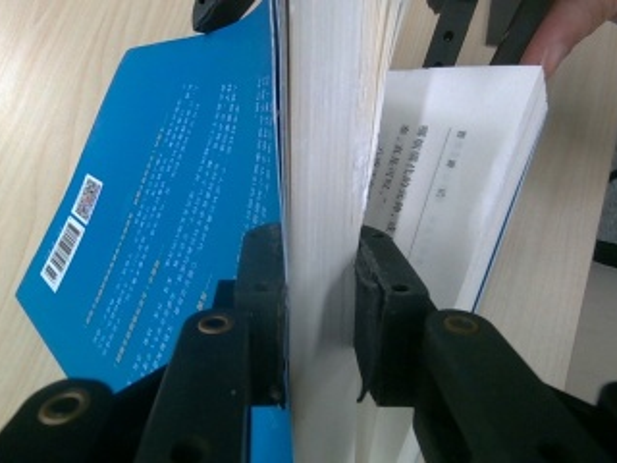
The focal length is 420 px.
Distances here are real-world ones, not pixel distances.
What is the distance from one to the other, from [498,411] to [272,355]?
39 millimetres

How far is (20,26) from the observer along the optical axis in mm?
310

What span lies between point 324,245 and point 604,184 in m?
0.276

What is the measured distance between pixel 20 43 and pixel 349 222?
1.163 ft

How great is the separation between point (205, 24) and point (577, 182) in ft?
0.822

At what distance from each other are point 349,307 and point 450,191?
64 millimetres

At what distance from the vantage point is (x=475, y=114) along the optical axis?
138mm

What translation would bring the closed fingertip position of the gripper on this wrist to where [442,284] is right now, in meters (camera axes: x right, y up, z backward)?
(0.038, -0.009, -0.012)

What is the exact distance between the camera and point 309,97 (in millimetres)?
75

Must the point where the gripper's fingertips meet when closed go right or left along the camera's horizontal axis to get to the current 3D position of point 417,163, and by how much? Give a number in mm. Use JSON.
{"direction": "right", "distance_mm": 36}

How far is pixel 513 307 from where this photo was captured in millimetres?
269

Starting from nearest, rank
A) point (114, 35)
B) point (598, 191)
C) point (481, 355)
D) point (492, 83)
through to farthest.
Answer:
point (481, 355) < point (492, 83) < point (598, 191) < point (114, 35)

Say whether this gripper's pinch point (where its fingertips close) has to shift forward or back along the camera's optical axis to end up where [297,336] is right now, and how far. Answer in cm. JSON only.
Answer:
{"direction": "back", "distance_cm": 2.4}

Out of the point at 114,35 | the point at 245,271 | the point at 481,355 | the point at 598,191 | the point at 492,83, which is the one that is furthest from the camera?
the point at 114,35

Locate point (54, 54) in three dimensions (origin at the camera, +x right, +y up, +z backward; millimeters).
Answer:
(-197, 137, -305)

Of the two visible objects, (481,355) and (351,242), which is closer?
(481,355)

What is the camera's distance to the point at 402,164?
146 millimetres

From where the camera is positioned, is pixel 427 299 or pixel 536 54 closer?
pixel 427 299

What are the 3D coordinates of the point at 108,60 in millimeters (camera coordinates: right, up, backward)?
(-152, 130, -304)

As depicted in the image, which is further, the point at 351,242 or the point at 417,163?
the point at 417,163

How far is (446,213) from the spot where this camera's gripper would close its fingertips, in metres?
0.051

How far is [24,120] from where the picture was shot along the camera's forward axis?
0.293 m

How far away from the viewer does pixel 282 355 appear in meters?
0.081

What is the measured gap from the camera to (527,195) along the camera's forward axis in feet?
0.930

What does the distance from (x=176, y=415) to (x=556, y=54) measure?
154 millimetres

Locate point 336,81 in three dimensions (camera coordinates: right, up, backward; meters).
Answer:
(0.005, 0.027, -0.075)

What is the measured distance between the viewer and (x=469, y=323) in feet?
0.245
